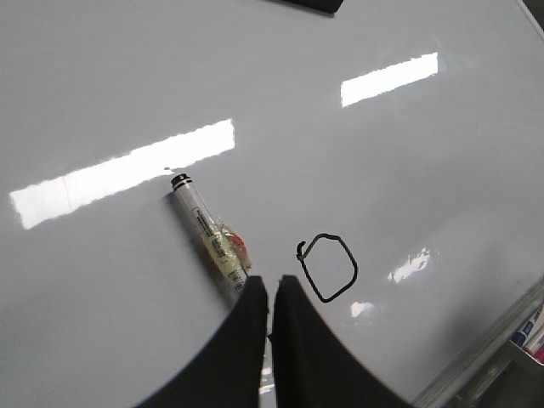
(1) At what distance from the camera does the marker at (208, 235) appear? Tell me briefly.
Solution: Somewhere near 30.0 cm.
(2) Can you tell me whether point (152, 268) or point (416, 357) is closer to the camera? Answer in a sentence.
Solution: Point (152, 268) is closer.
(3) Work out which of point (334, 388) and point (206, 274) is closer to the camera. Answer in a sentence.
Solution: It looks like point (334, 388) is nearer.
(4) How far off is point (257, 194) from whoever took this picture? Tell me briefly.
Solution: Approximately 35.3 cm.
(5) What's the range from the camera to point (150, 129)? Tell me briefly.
Solution: Roughly 33.1 cm from the viewpoint.
(6) the depth at point (81, 124)? Tell me briefly.
Solution: Depth: 30.7 cm.
